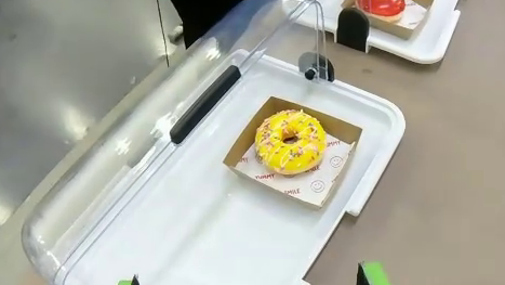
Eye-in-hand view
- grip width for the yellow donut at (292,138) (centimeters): 9.2
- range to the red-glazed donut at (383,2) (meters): 0.632
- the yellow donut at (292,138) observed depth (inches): 20.3
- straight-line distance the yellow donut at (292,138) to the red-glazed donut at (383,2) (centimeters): 33.8
